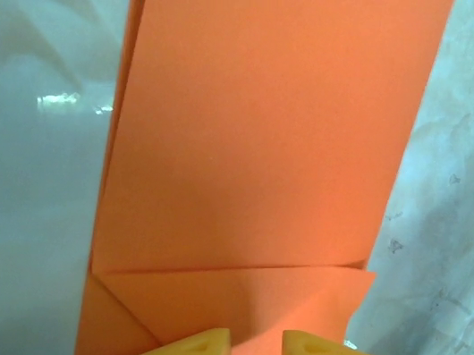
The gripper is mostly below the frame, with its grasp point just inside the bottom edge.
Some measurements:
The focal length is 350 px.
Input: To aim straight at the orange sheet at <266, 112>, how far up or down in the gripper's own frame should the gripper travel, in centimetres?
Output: up 5.7 cm
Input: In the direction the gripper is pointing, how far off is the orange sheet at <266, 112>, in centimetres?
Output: 1.8 cm
